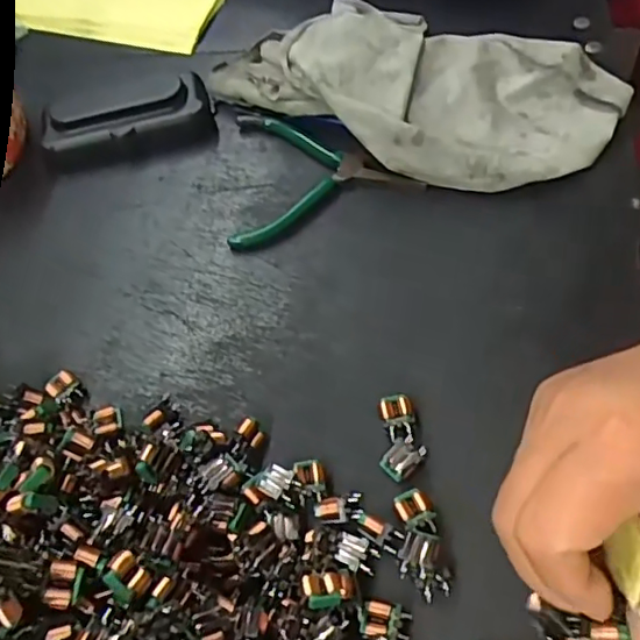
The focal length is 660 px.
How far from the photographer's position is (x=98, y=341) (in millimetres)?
354

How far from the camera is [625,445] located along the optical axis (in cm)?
19.7

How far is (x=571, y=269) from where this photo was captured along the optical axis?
1.125 feet

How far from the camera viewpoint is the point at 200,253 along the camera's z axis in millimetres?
375

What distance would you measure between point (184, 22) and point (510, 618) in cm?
41.5

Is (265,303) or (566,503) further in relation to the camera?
(265,303)

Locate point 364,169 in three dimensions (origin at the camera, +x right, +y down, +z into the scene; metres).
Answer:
(0.026, -0.086, 0.380)

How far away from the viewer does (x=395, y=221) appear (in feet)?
1.21

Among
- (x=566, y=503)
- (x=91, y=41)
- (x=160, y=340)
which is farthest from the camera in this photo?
(x=91, y=41)

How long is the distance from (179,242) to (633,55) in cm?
106.5

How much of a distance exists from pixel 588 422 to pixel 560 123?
23.0cm

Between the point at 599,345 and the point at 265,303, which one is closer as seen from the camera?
the point at 599,345

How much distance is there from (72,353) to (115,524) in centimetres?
12.9

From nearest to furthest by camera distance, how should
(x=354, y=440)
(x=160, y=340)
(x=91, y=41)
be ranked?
(x=354, y=440), (x=160, y=340), (x=91, y=41)

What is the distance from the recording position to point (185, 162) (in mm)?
409

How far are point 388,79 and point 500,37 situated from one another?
79 mm

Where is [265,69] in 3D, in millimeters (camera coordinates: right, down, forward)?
(-34, -157, 417)

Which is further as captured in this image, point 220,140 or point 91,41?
point 91,41

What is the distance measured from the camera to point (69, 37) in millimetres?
472

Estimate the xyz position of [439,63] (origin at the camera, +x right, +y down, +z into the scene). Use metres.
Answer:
(0.068, -0.147, 0.380)

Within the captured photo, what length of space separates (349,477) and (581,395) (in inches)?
4.79

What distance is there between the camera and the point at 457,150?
35.7 centimetres

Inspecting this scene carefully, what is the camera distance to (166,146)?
41.1 centimetres
